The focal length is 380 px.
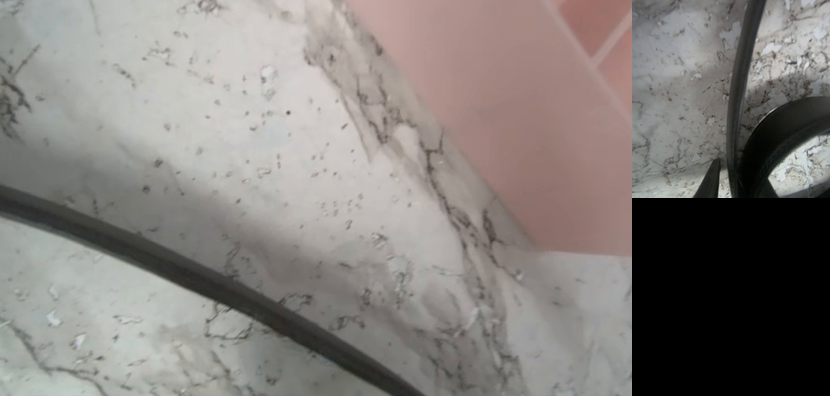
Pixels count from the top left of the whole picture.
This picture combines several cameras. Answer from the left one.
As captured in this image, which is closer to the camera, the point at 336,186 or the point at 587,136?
the point at 587,136

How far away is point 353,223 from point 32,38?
0.402ft

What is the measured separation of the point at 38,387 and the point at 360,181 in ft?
0.409

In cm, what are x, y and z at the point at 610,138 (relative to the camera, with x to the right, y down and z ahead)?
(8.2, -1.5, 10.1)

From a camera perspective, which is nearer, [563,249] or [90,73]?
[90,73]

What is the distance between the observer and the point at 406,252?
154 millimetres

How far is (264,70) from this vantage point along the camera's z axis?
0.480ft

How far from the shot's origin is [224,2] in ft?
0.475

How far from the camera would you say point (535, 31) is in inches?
3.82

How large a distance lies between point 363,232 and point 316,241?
0.019 metres

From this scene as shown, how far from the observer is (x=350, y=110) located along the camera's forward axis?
0.153 metres

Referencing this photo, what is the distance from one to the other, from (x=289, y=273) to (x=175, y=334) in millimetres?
43

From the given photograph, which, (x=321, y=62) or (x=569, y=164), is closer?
(x=569, y=164)

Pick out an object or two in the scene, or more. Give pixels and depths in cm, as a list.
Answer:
- belt [170,258]: 13.4 cm

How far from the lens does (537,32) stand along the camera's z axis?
0.097m

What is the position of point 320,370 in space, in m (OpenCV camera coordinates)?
(0.002, 0.061, 0.142)

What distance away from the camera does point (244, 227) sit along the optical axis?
0.460 feet

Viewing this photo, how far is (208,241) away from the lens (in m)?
0.137
